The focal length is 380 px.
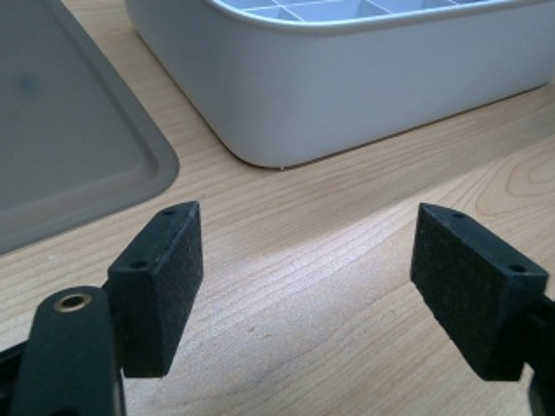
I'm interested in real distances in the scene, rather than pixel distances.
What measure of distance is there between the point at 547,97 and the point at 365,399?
0.291 m

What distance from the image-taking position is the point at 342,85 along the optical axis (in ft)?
0.572

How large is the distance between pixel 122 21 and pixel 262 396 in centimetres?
31.2

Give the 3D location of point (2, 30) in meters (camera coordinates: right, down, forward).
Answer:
(-0.202, -0.130, 0.271)

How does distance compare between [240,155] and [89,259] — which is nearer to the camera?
[89,259]

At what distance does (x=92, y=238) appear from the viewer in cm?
16.0

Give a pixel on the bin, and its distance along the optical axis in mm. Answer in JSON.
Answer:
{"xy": [356, 78], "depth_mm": 176}

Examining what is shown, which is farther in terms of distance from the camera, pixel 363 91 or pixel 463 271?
pixel 363 91

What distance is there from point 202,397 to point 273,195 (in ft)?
0.324

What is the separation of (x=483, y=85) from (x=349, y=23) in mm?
146

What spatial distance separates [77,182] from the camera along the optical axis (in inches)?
7.05

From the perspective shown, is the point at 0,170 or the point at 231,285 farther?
the point at 0,170

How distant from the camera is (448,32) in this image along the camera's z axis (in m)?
0.188

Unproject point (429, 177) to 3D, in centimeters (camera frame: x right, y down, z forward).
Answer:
(8.5, -1.7, 21.2)

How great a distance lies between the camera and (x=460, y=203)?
0.199 m

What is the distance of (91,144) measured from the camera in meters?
0.198

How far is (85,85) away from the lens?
0.235 metres

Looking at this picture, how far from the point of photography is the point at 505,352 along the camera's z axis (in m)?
0.069
